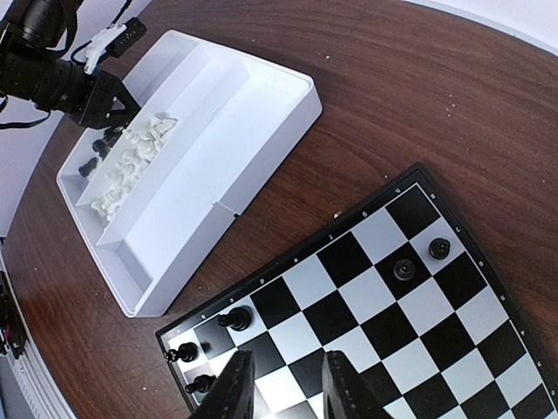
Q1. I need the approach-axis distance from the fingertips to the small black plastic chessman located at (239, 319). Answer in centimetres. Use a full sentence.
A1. The along-axis distance from the fingertips to the small black plastic chessman located at (239, 319) works out to 10.2 cm.

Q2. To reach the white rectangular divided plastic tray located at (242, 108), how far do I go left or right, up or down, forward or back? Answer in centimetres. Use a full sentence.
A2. From the current fingertip position, the white rectangular divided plastic tray is reached by moving 4.6 cm to the left, 6.1 cm up and 25.9 cm forward.

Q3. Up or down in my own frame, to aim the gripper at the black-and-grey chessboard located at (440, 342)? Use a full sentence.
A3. In the gripper's own frame, the vertical direction toward the black-and-grey chessboard located at (440, 342) is down.

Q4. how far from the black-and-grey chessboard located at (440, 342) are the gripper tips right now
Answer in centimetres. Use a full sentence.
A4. The gap between the jaw tips and the black-and-grey chessboard is about 14.2 cm.

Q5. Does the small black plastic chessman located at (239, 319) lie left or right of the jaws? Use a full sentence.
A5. To reach the small black plastic chessman located at (239, 319), the hand has to go left.

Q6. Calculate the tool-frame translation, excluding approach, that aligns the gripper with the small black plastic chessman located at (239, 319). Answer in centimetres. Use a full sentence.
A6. To line the gripper up with the small black plastic chessman located at (239, 319) in its own frame, it should move 3.6 cm to the left and 8.0 cm down.

